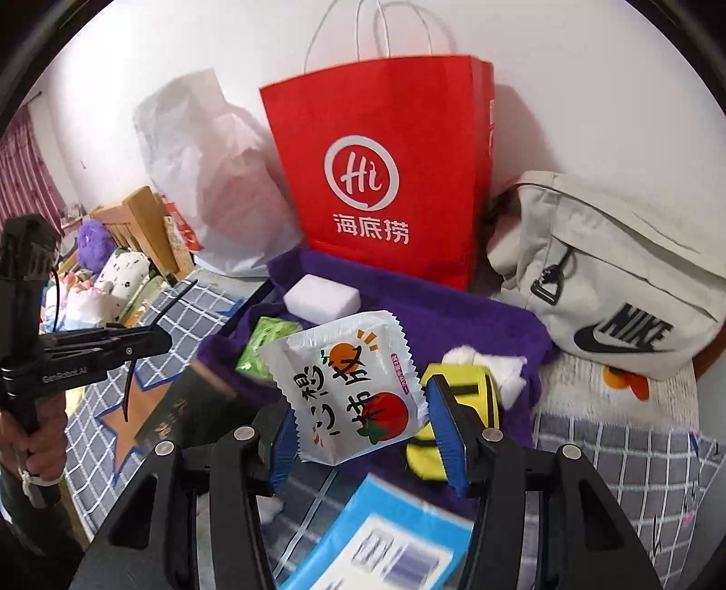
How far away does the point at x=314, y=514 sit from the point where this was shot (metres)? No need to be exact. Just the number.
0.19
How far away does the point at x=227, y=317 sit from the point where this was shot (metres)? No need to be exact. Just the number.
0.37
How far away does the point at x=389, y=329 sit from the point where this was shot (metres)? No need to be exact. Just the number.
0.11
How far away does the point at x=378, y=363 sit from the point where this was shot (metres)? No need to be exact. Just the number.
0.11
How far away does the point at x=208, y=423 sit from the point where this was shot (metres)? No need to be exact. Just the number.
0.20
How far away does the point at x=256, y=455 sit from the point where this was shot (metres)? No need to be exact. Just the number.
0.07
